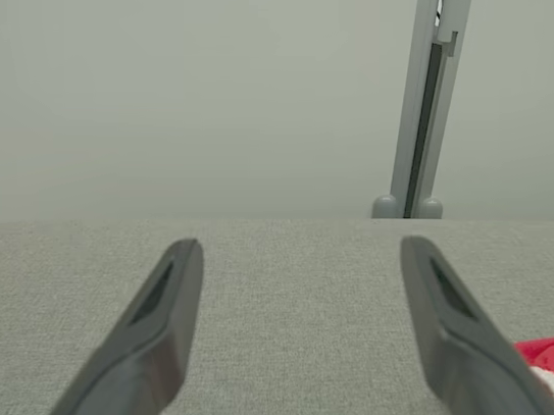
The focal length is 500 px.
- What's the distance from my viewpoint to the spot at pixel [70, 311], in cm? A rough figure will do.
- 36 centimetres
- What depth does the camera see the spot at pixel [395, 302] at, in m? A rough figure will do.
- 0.36 metres
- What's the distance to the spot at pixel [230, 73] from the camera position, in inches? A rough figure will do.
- 29 inches
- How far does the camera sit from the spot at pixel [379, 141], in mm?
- 787 millimetres
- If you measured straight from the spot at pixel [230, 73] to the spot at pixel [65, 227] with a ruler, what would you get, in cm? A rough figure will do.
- 36 centimetres
